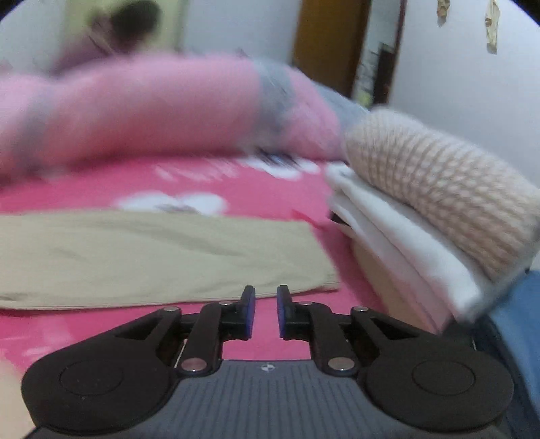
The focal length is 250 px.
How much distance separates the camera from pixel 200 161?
0.604 metres

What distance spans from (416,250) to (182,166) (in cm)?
53.4

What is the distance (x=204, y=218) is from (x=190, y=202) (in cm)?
6.1

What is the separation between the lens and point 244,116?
595mm

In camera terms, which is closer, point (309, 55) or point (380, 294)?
point (380, 294)

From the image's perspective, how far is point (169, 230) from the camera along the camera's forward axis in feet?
1.209

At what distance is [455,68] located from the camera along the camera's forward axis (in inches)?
33.35

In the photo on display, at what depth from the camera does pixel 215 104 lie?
53.9 centimetres

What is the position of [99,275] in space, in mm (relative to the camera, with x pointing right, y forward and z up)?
(-216, 264, -53)

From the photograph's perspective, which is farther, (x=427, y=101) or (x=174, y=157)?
(x=427, y=101)

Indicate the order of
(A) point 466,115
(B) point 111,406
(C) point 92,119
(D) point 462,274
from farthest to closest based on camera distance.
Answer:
(A) point 466,115 > (C) point 92,119 > (D) point 462,274 > (B) point 111,406

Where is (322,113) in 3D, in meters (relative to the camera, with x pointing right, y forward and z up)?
(0.163, 0.726, 0.377)

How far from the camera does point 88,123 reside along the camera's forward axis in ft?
1.402

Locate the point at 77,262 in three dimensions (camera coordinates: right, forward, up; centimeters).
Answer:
(-26.1, 26.8, -4.0)

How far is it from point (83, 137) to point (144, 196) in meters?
0.249

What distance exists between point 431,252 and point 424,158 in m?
0.088

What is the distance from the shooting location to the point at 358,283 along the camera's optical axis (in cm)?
33.8

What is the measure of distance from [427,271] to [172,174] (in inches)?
20.54

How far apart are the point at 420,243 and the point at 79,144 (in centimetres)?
67.9

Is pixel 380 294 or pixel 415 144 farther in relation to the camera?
pixel 380 294

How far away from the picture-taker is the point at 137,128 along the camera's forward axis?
49.4 centimetres

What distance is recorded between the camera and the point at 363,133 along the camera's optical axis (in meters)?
0.274

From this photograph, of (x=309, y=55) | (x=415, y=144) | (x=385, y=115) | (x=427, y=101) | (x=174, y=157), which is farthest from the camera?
(x=309, y=55)
